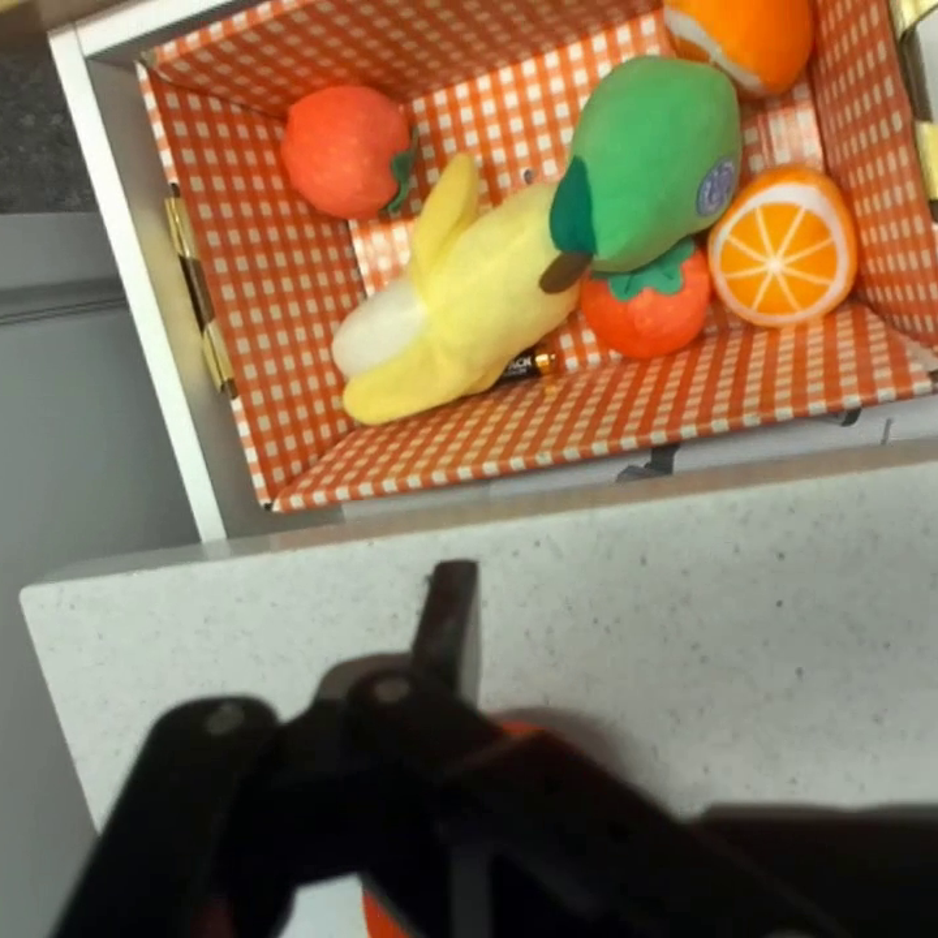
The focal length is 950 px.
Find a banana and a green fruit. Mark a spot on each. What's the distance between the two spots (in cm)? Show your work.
Banana: pixel (465, 308), depth ≈ 38.5 cm
Green fruit: pixel (654, 158), depth ≈ 33.6 cm
Offset in the image plane ≈ 8.4 cm
Depth offset = 38.5 − 33.6 = 4.9 cm
Straight-line distance = √(offset in the image plane² + depth offset²) = √(8.4² + 4.9²) = 9.7 cm
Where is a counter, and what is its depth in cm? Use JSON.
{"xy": [779, 521], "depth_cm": 26.5}
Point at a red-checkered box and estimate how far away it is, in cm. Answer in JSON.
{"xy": [258, 327], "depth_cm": 39.4}
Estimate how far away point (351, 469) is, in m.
0.389
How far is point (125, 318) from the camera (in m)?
0.534
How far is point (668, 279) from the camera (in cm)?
37.1
